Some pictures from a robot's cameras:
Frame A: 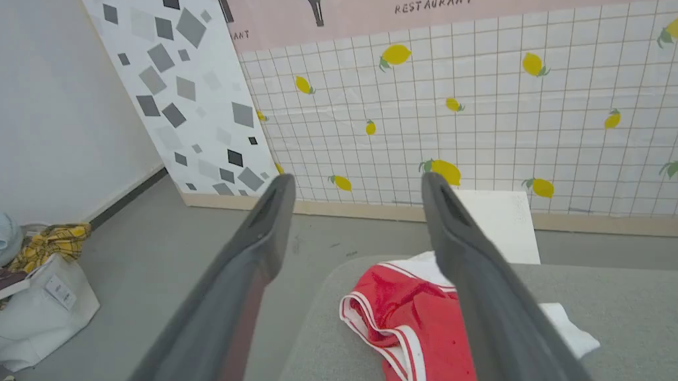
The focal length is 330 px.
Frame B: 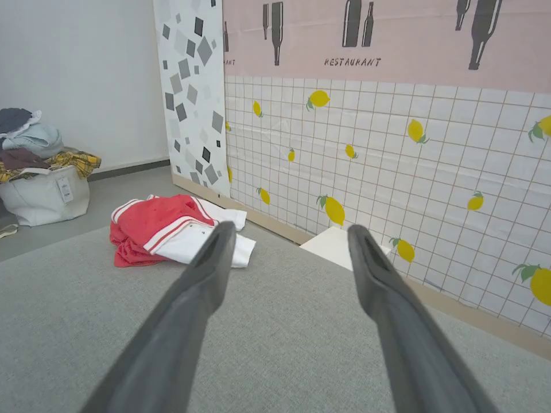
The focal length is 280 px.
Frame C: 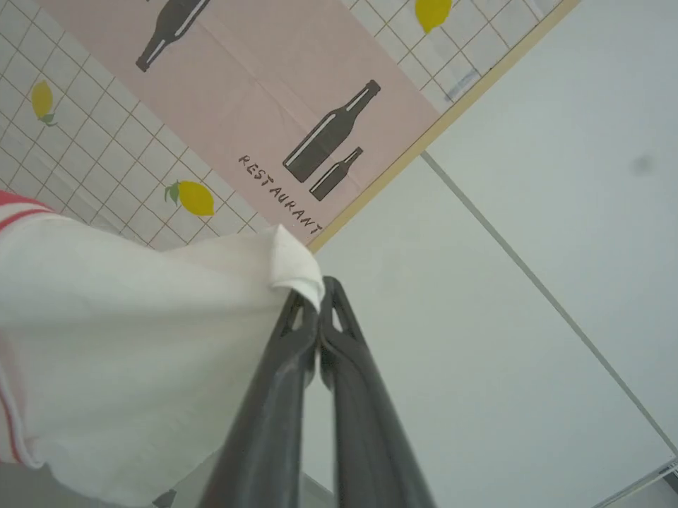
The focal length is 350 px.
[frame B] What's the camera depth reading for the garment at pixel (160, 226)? approximately 396 millimeters
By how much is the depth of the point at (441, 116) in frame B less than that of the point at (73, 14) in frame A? 583 millimeters
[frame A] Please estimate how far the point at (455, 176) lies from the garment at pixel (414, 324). approximately 672 millimeters
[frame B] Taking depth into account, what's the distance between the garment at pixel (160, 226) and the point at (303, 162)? approximately 685 millimeters
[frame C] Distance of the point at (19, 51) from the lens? approximately 458 millimeters
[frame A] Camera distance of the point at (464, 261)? approximately 78 millimeters
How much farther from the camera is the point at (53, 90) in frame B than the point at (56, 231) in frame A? 461 millimeters
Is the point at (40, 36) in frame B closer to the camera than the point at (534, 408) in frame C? nope
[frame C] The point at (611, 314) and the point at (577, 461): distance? approximately 368 millimeters
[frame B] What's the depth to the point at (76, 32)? approximately 1447 millimeters
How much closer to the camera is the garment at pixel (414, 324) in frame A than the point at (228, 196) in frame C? 204 millimeters
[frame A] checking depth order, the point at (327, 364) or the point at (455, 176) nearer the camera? the point at (327, 364)
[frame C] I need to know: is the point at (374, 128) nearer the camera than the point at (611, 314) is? yep
